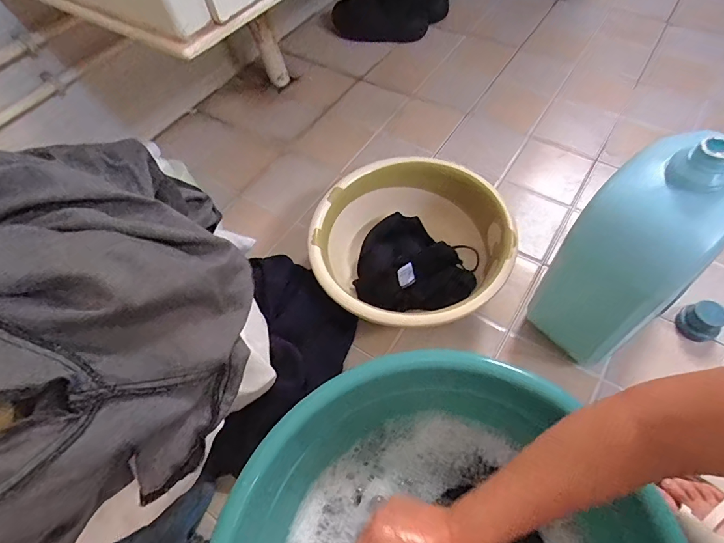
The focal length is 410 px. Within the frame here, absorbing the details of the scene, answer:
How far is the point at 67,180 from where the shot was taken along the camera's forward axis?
371 mm

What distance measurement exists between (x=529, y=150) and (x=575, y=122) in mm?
107

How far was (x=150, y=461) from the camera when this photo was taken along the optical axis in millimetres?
365

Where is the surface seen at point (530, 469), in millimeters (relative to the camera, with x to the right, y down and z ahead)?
(150, 174, 352)

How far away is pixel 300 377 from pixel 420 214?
0.353 meters

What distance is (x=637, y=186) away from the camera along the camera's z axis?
40.8 cm

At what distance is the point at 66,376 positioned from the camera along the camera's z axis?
0.313 metres

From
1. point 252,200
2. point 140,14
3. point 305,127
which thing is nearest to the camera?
point 140,14

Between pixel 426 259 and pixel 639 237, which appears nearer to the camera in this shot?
pixel 639 237

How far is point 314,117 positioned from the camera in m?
1.005

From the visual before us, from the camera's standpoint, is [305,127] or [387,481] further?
[305,127]

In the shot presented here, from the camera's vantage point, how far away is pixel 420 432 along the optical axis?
53.2cm

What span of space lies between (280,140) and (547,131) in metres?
0.608

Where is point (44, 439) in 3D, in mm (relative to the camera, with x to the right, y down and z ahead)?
(-221, 118, 303)

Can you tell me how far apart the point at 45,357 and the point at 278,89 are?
36.81 inches

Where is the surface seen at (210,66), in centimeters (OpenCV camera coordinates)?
(-36.4, -50.0, 102.3)

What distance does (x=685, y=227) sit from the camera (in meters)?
0.394

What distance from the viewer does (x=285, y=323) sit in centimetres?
65.4

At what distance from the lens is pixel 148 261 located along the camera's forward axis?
1.154 ft

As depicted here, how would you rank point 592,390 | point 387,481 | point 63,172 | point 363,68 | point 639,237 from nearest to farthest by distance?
point 63,172 → point 639,237 → point 387,481 → point 592,390 → point 363,68

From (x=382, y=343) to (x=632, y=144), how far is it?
0.696m

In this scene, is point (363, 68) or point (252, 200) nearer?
point (252, 200)

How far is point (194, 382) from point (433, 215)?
1.665 feet
